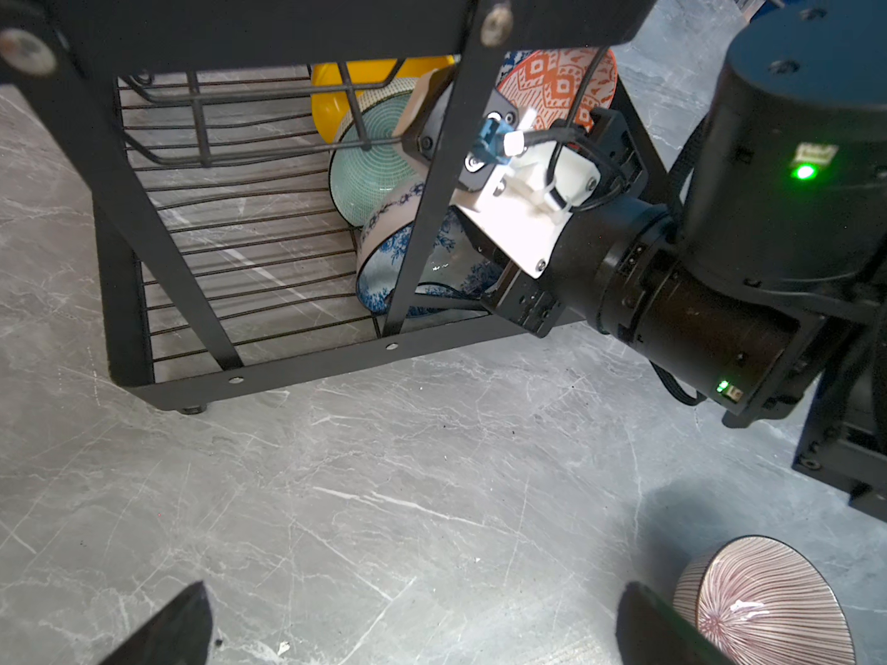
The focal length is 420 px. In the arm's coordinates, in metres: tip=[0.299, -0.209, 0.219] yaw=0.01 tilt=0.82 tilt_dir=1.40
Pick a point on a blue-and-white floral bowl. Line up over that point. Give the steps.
Blue-and-white floral bowl: pixel (459, 274)
Spot straight below the gripper: (353, 554)
Gap right in the picture ~ 0.071 m
Gap up in the picture ~ 0.190 m
Picture right, in the arm's axes = (cos(yaw), sin(yaw)) = (cos(0.01), sin(0.01)) = (1.000, 0.010)
Picture up, in the arm's axes = (-sin(yaw), cos(yaw)) = (-0.010, 1.000)
Move = gap right * picture right + gap up * picture up = 0.071 * (1.000, 0.010) + 0.190 * (-0.010, 1.000) = (0.069, 0.191) m
Goal = tip + move = (0.299, -0.209) + (0.069, 0.191) = (0.368, -0.018) m
Length of the move = sqrt(0.069**2 + 0.191**2) = 0.203 m
Lined up before the move (within 0.02 m)? 0.203 >= 0.02, so no
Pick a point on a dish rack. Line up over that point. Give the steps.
Dish rack: pixel (238, 267)
Spot straight below the gripper: (353, 554)
Gap right in the picture ~ -0.097 m
Gap up in the picture ~ 0.194 m
Picture right, in the arm's axes = (cos(yaw), sin(yaw)) = (cos(0.01), sin(0.01)) = (1.000, 0.010)
Picture up, in the arm's axes = (-sin(yaw), cos(yaw)) = (-0.010, 1.000)
Move = gap right * picture right + gap up * picture up = -0.097 * (1.000, 0.010) + 0.194 * (-0.010, 1.000) = (-0.099, 0.193) m
Goal = tip + move = (0.299, -0.209) + (-0.099, 0.193) = (0.200, -0.016) m
Length of the move = sqrt((-0.099)**2 + 0.193**2) = 0.217 m
Lined up before the move (within 0.02 m)? 0.217 >= 0.02, so no
